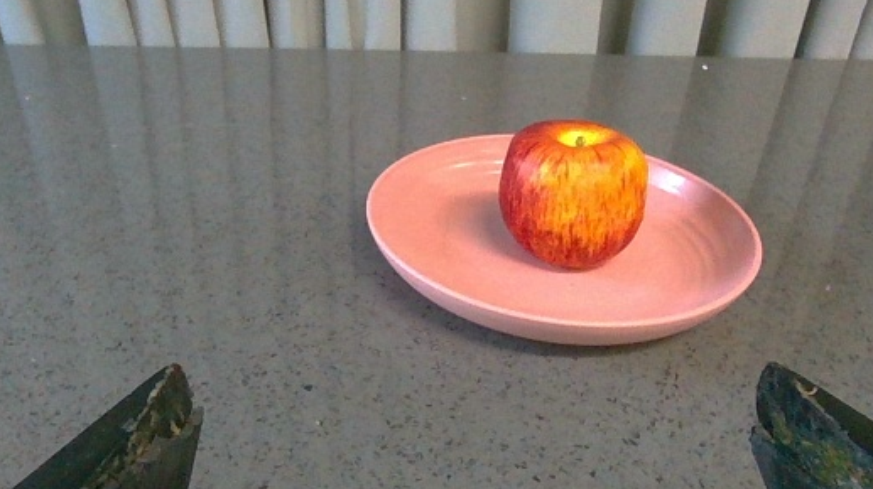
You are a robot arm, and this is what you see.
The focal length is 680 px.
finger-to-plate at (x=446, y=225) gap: 27.4 cm
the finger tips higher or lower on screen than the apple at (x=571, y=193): lower
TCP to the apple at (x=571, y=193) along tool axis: 19.4 cm
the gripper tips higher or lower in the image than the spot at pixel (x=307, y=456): higher
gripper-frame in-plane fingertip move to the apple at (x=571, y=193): right by 6.8 cm, down by 6.7 cm
